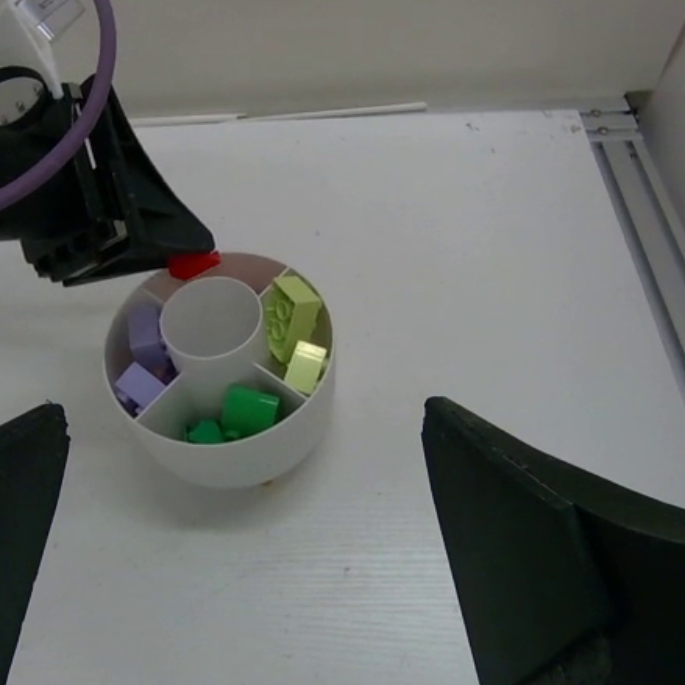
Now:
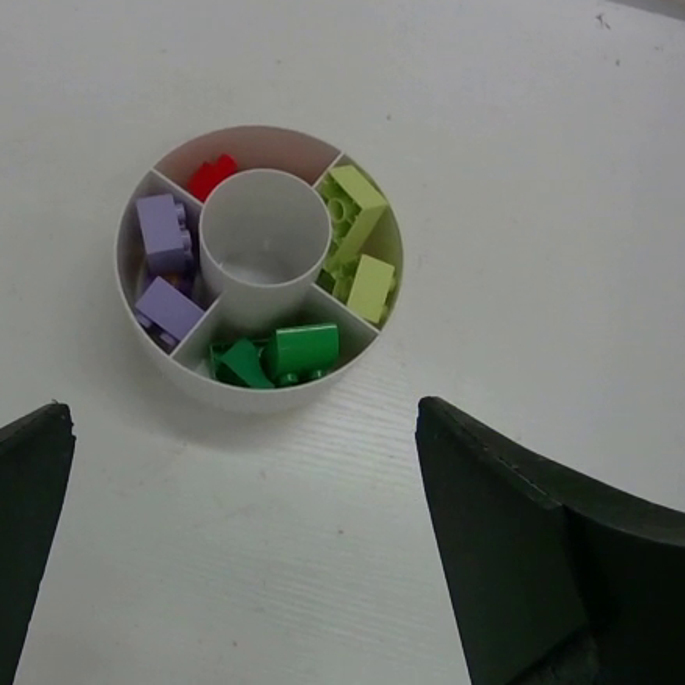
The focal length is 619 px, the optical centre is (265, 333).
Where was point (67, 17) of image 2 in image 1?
hidden
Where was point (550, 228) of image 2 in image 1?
[471, 282]
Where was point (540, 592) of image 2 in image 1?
on the gripper
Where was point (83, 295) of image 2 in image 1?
[95, 423]
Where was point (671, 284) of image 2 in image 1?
[590, 299]
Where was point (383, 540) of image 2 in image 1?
[387, 571]
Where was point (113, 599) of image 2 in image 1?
[153, 675]
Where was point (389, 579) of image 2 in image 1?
[401, 605]
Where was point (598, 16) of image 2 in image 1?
[467, 124]
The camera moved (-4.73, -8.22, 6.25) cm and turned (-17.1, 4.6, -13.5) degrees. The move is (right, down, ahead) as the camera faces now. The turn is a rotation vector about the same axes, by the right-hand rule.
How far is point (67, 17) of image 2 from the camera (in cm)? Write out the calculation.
Match in image 1: hidden, so can't triangulate
Depth by eye ≈ 45.8 cm
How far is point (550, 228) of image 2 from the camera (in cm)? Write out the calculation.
Match in image 1: (471, 282)
Lens distortion: small
With the camera's turn undone = (471, 282) rotated by (17.1, -4.6, 13.5) degrees = (456, 138)
Shift in x = 456 - 550 = -94 px
Pixels from centre = 456 - 265 = 191 px
Depth = (focal length · move right - pixels from centre · move ahead) / shift = (619 · (-4.73) - 191 · 6.25) / (-94) = (-2927.87 - 1193.75) / (-94) = -4121.62 / (-94) = 43.8 cm
